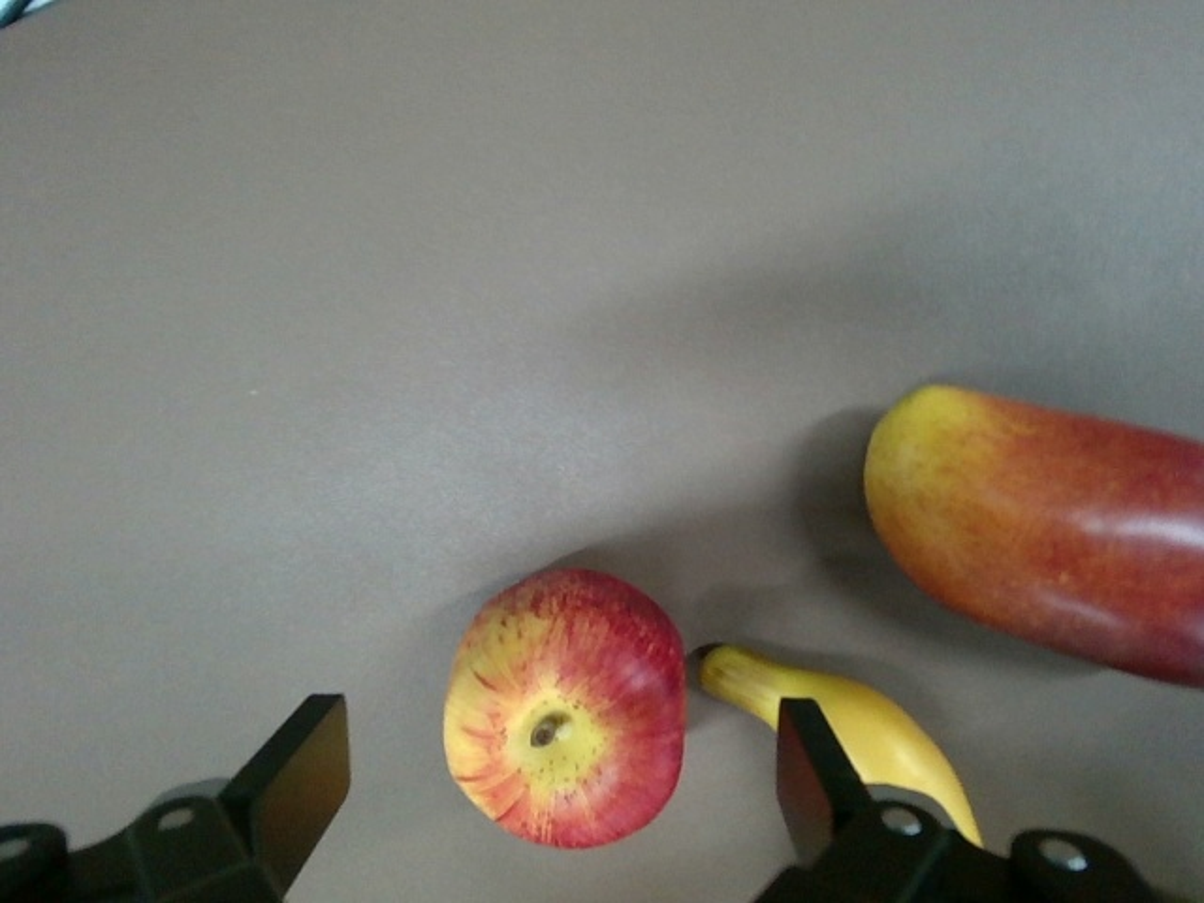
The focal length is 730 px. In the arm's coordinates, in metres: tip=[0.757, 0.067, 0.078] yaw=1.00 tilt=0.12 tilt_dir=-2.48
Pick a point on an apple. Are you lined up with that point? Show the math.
Apple: at (567, 687)
Going straight down, the gripper lands at: (576, 701)
Offset right in the picture ≈ -0.002 m
Offset up in the picture ≈ 0.003 m
Picture right, in the arm's axes = (cos(yaw), sin(yaw)) = (cos(1.00), sin(1.00)) = (0.540, 0.841)
Picture up, in the arm's axes = (-sin(yaw), cos(yaw)) = (-0.841, 0.540)
Move = offset right · picture right + offset up · picture up = -0.002 · (0.540, 0.841) + 0.003 · (-0.841, 0.540) = (-0.004, 0.000) m
Target = tip + move = (0.757, 0.067) + (-0.004, 0.000) = (0.753, 0.067) m
Distance to move = √((-0.004)² + 0.000²) = 0.004 m
Lined up (within 0.02 m)? 0.004 < 0.02, so yes
